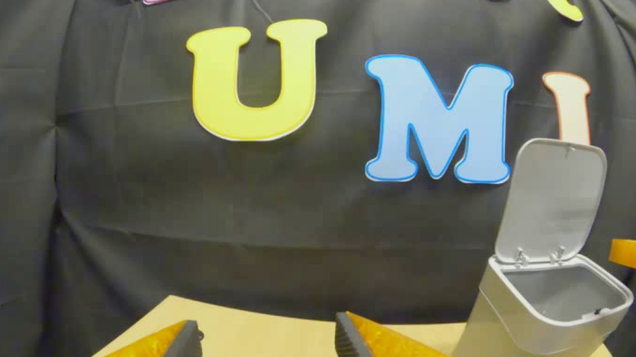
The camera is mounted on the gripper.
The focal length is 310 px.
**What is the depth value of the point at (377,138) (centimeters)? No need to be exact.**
73

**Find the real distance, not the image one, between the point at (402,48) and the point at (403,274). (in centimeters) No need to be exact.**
67

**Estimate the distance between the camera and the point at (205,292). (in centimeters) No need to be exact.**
78

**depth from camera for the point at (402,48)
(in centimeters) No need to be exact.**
71

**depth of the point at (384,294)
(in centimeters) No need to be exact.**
75

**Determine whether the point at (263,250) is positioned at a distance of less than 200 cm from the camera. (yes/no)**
yes

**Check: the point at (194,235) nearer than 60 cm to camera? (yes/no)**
no

